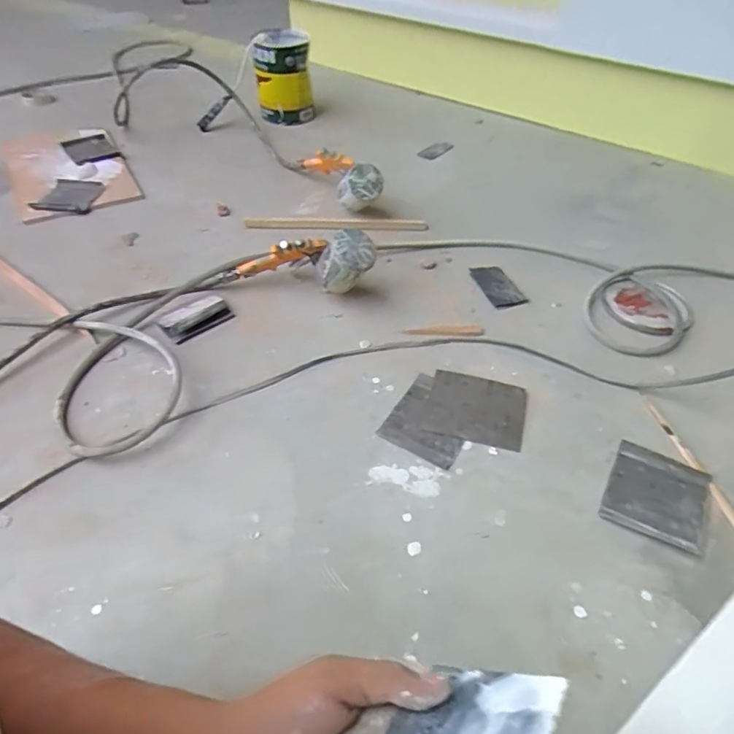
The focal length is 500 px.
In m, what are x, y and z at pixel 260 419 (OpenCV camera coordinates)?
(-0.156, 0.076, 0.721)

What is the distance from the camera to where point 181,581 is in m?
0.560

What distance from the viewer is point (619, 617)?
1.796 ft

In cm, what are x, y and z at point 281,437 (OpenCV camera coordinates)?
(-12.1, 10.0, 70.3)

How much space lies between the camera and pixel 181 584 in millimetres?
559

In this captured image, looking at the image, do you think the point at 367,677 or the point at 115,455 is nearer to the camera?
the point at 367,677

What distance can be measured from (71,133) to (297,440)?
4.408 feet

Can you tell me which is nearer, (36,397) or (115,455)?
(115,455)

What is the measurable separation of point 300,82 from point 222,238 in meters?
0.675

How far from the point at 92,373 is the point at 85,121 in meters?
1.220

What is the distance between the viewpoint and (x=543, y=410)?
74.2 centimetres

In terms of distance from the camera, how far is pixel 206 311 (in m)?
0.874

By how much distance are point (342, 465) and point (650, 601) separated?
39.3cm

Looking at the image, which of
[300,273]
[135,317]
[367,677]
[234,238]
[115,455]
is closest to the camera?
[367,677]

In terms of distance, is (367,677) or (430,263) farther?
(430,263)

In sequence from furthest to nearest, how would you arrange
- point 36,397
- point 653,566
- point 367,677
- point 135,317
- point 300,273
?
point 300,273 > point 135,317 > point 36,397 > point 653,566 > point 367,677

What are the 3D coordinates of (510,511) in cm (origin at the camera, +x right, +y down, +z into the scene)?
(18.1, 18.2, 62.7)

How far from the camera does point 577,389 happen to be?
0.777 m

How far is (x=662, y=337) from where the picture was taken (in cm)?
86.7

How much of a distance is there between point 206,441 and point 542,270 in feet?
2.293

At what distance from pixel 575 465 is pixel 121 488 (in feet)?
1.973

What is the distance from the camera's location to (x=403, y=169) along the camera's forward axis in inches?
54.15

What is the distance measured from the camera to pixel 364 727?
25.1 centimetres
